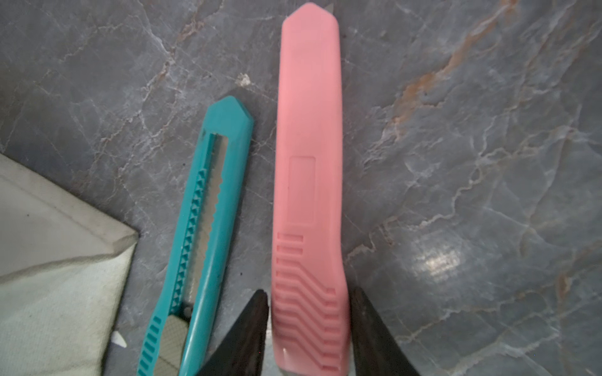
### Depth of the spot at [285, 108] from the viewer?
A) 8.4 cm B) 17.4 cm
A)

### Is the spot at [140, 82] further away from the camera than the spot at [457, 48]?
A) Yes B) No
A)

### Which is farther from the spot the photo was taken from, the spot at [294, 237] or the spot at [203, 240]?
A) the spot at [294, 237] B) the spot at [203, 240]
B)

### What's the range from the camera to the spot at [417, 256]?
A) 9.0 cm B) 3.3 cm C) 2.0 cm D) 5.4 cm
A)

